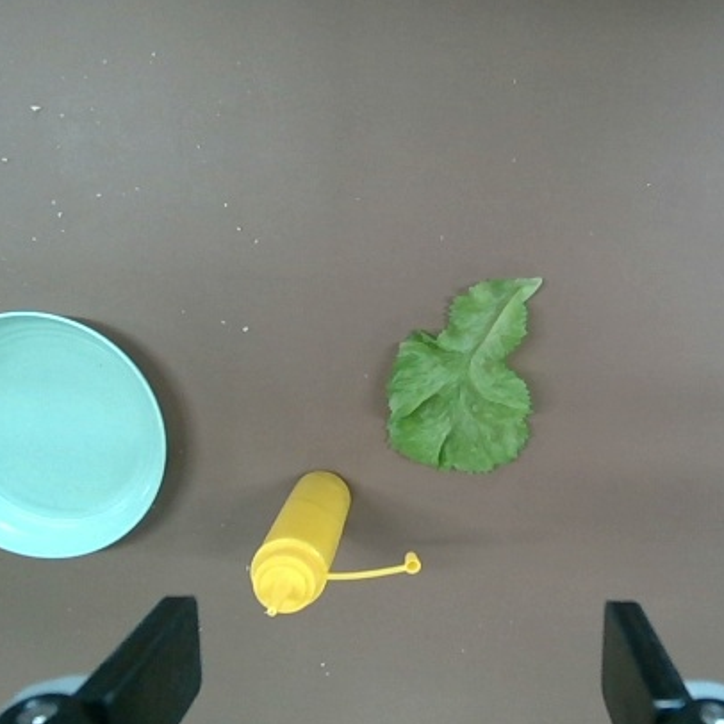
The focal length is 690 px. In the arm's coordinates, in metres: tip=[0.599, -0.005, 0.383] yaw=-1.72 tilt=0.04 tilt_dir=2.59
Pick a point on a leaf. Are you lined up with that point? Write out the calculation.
Leaf: pixel (459, 403)
Spot straight below the gripper: (442, 371)
Error right in the image ≈ 0.012 m
Error up in the image ≈ -0.026 m
Image right, in the arm's axes = (cos(yaw), sin(yaw)) = (cos(-1.72), sin(-1.72)) = (-0.149, -0.989)
Image up, in the arm's axes = (-sin(yaw), cos(yaw)) = (0.989, -0.149)
Move = error right * image right + error up * image up = 0.012 * (-0.149, -0.989) + (-0.026) * (0.989, -0.149) = (-0.028, -0.008) m
Target = tip + move = (0.599, -0.005) + (-0.028, -0.008) = (0.571, -0.013) m
Distance to move = sqrt((-0.028)^2 + (-0.008)^2) = 0.029 m
Lined up (within 0.02 m)? 0.029 >= 0.02, so no
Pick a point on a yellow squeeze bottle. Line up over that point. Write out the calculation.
Yellow squeeze bottle: pixel (293, 560)
Spot straight below the gripper: (442, 371)
Error right in the image ≈ -0.090 m
Error up in the image ≈ -0.094 m
Image right, in the arm's axes = (cos(yaw), sin(yaw)) = (cos(-1.72), sin(-1.72)) = (-0.149, -0.989)
Image up, in the arm's axes = (-sin(yaw), cos(yaw)) = (0.989, -0.149)
Move = error right * image right + error up * image up = -0.090 * (-0.149, -0.989) + (-0.094) * (0.989, -0.149) = (-0.080, 0.103) m
Target = tip + move = (0.599, -0.005) + (-0.080, 0.103) = (0.519, 0.098) m
Distance to move = sqrt((-0.080)^2 + 0.103^2) = 0.130 m
Lined up before moving (within 0.02 m)? 0.130 >= 0.02, so no
